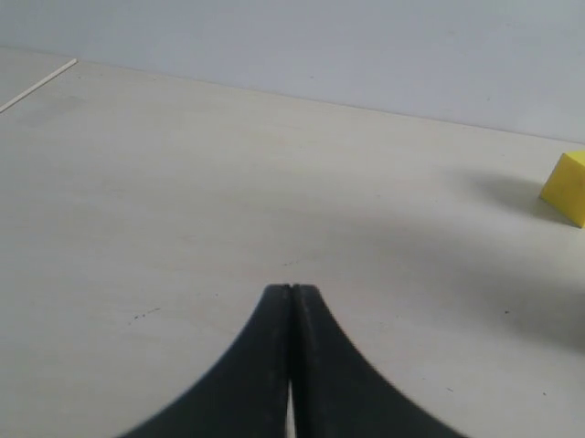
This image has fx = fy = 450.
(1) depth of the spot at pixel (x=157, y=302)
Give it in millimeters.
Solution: 331
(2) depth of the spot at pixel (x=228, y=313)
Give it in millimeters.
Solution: 329
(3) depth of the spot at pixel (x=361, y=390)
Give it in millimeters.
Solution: 71
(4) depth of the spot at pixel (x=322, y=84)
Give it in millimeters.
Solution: 636
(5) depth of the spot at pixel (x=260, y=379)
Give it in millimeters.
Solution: 73
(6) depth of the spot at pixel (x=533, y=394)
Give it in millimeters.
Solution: 301
